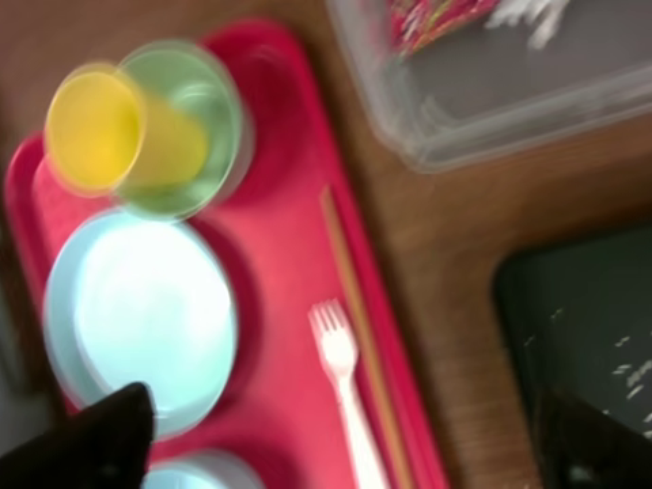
Q1. Pushing it toward the image centre, which direction does the yellow cup go: right or left?
1. right
2. left
A1. 1

Q2. Turn this photo upside down. Is the yellow cup then to the right or left of the gripper?
1. left
2. right
A2. 2

